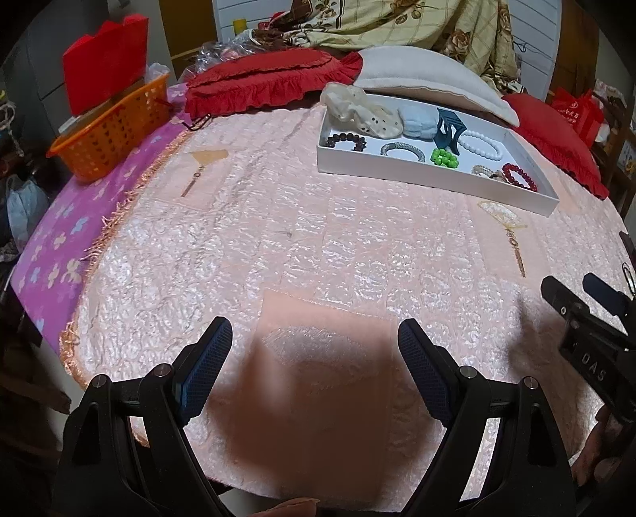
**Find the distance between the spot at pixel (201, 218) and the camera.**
22.9cm

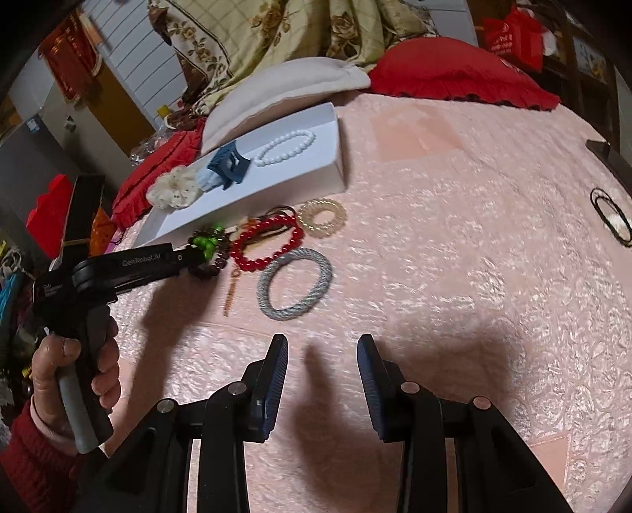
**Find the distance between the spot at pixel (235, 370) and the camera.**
15.9cm

